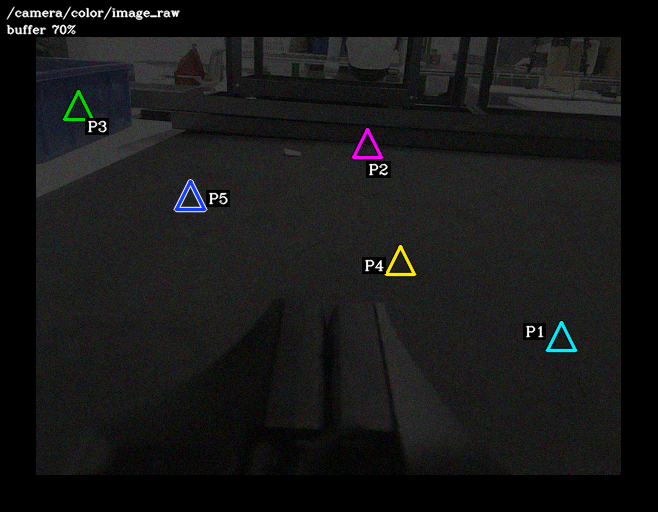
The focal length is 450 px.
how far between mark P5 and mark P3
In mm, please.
392 mm.

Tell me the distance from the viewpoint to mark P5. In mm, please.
634 mm.

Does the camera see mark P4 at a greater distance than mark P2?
No.

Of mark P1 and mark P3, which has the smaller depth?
Mark P1.

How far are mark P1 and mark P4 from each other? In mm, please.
164 mm.

